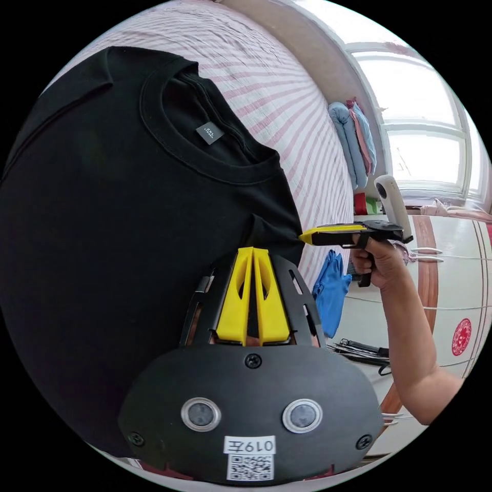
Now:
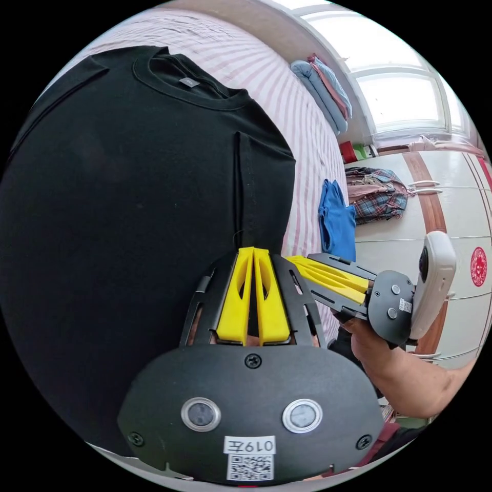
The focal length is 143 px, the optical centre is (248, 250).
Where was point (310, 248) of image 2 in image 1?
hidden
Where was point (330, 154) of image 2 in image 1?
[343, 216]
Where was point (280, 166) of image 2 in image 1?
[287, 253]
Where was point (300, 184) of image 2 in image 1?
[302, 265]
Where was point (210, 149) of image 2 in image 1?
[214, 245]
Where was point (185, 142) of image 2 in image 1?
[185, 236]
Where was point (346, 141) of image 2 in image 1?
[361, 192]
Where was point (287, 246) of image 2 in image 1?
hidden
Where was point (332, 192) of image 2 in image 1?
[333, 267]
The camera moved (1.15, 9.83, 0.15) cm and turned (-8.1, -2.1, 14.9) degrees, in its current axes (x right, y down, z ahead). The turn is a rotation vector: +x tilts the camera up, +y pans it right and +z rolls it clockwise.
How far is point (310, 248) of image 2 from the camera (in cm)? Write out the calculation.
In image 1: hidden, so can't triangulate
Depth by eye ≈ 28.5 cm
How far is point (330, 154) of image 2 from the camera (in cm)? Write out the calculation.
In image 1: (343, 216)
Lens distortion: too large to triangulate
Depth by eye ≈ 50.6 cm
